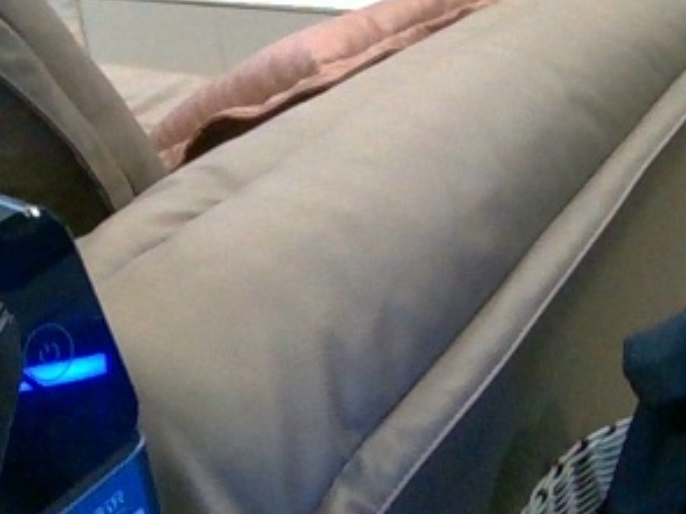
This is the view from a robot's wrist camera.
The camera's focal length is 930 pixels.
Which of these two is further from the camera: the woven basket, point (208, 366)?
woven basket
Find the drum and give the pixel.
No drum visible
